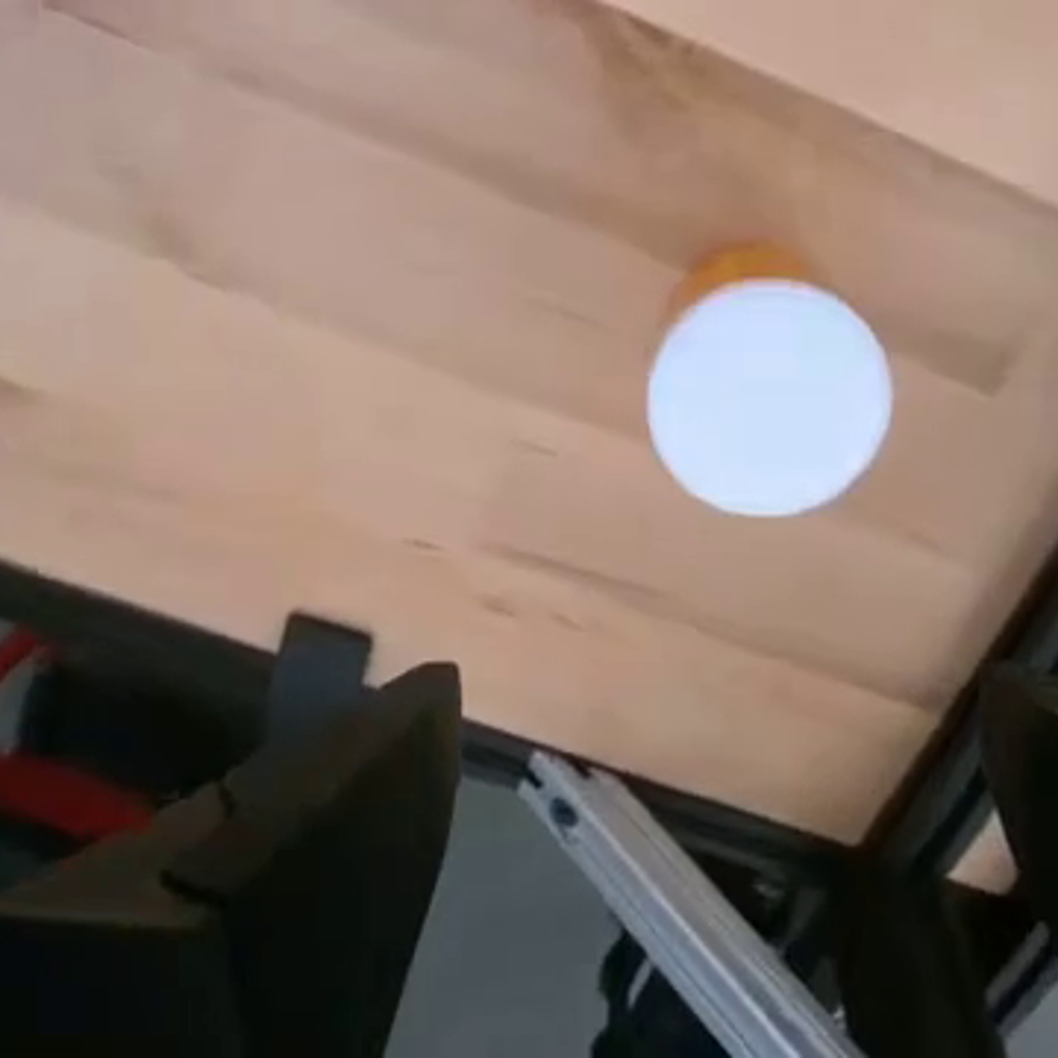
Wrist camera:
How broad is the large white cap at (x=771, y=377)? approximately 4.4 centimeters
